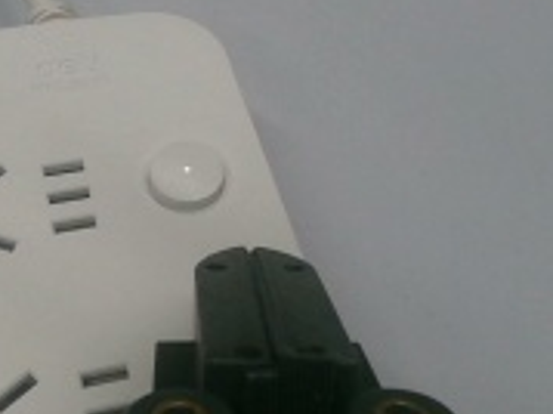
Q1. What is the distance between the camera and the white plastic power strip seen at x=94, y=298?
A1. Relative to the camera, the white plastic power strip seen at x=94, y=298 sits at a depth of 10.8 cm.

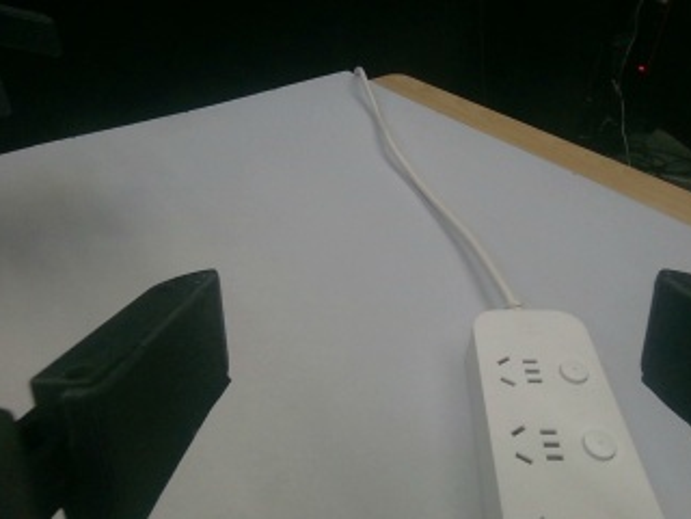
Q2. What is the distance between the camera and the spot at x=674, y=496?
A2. Relative to the camera, the spot at x=674, y=496 sits at a depth of 21.5 cm.

